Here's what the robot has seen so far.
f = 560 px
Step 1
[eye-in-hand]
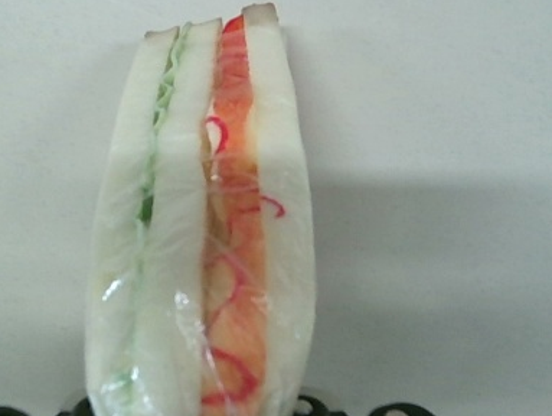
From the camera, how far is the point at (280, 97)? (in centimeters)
14 cm
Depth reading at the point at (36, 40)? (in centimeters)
20 cm
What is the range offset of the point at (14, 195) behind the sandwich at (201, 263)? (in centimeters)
10 cm
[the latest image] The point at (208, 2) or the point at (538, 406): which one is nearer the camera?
The point at (208, 2)
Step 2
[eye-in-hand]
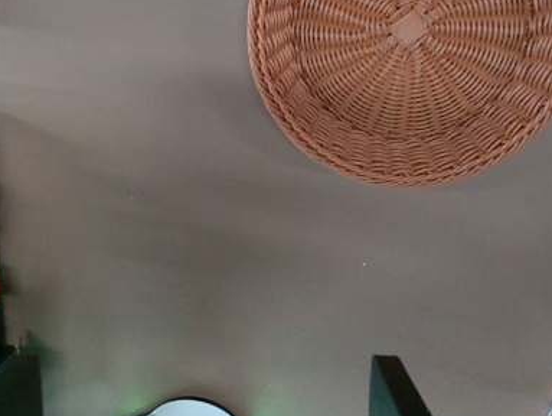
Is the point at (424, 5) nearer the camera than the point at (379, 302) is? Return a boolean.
True
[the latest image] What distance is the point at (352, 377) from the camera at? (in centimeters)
71 cm
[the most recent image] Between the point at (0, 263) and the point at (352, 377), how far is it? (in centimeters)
47 cm
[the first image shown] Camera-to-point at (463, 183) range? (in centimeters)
23 cm
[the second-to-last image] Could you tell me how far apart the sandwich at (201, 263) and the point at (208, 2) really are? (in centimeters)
13 cm
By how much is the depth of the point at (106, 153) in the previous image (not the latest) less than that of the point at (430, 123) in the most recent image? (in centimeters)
35 cm
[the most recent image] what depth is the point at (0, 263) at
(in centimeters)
70 cm
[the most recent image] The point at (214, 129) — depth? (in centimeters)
60 cm
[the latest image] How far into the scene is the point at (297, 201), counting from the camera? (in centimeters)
62 cm
